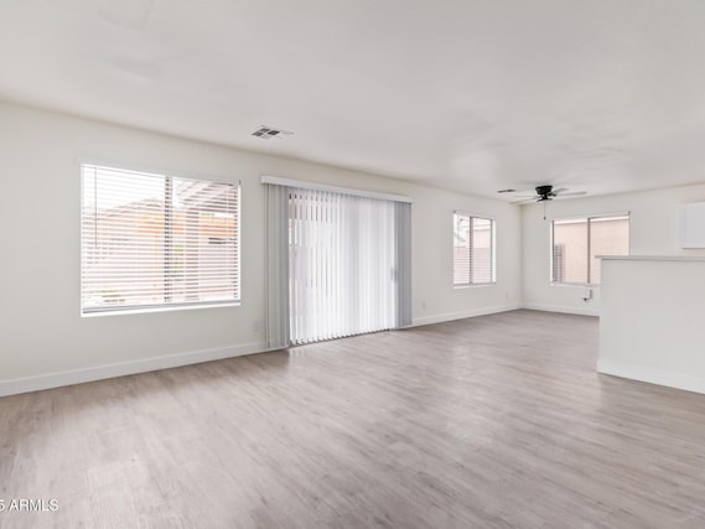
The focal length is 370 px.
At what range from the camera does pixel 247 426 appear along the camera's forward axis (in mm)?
2817

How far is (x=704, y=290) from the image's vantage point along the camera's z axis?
3.36 metres

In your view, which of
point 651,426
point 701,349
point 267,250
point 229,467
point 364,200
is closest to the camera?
point 229,467

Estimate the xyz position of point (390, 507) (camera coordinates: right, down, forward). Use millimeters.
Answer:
(195, 1219, 1856)

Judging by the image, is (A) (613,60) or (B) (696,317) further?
(B) (696,317)

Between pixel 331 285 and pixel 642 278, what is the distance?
3867mm

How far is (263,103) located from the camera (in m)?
3.42

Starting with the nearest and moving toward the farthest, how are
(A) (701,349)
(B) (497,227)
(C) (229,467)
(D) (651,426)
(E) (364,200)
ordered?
1. (C) (229,467)
2. (D) (651,426)
3. (A) (701,349)
4. (E) (364,200)
5. (B) (497,227)

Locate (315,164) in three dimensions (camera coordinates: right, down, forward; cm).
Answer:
(-54, -149, 553)

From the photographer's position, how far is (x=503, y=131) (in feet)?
13.4

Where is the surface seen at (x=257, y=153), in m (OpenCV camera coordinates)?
(-1.27, -1.49, 5.00)

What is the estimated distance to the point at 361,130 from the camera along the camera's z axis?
4124 mm

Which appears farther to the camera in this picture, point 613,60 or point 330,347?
point 330,347

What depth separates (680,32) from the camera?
2.23m

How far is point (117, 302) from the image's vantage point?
4112 millimetres

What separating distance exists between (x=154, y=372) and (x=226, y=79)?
10.4 feet

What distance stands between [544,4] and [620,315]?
3.32m

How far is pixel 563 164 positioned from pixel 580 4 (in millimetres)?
3819

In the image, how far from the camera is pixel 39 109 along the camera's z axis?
366 centimetres

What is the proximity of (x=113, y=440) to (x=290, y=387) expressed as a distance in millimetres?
1465

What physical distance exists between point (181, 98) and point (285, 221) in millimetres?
2093

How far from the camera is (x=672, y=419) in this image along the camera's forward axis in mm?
2796

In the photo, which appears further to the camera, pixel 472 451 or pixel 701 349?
pixel 701 349
